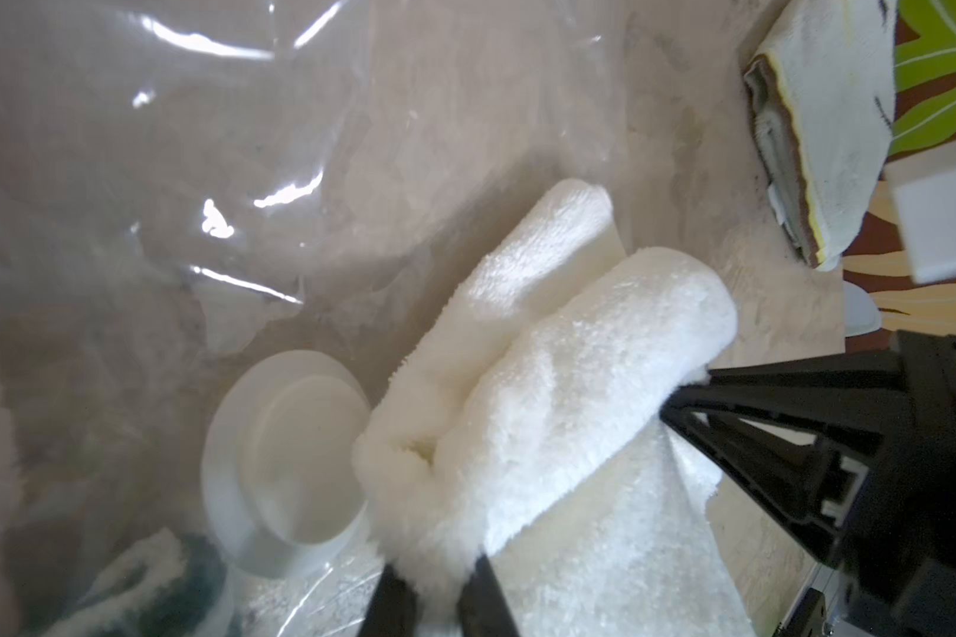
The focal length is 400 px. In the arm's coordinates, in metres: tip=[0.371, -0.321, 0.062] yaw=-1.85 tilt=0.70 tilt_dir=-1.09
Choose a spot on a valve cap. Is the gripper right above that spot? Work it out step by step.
Valve cap: pixel (288, 463)
Spot straight below the gripper: (365, 474)
Offset right in the picture ≈ -0.026 m
Offset up in the picture ≈ 0.009 m
Picture right, in the arm's axes = (cos(yaw), sin(yaw)) = (cos(-1.85), sin(-1.85)) = (-0.276, -0.961)
Picture up, in the arm's axes = (-sin(yaw), cos(yaw)) = (0.961, -0.276)
Move = offset right · picture right + offset up · picture up = -0.026 · (-0.276, -0.961) + 0.009 · (0.961, -0.276) = (0.016, 0.023) m
New position = tip + move = (0.371, -0.321) + (0.016, 0.023) = (0.387, -0.298) m
Distance to move = √(0.016² + 0.023²) = 0.028 m
Lined up (within 0.02 m)? 0.028 ≥ 0.02, so no
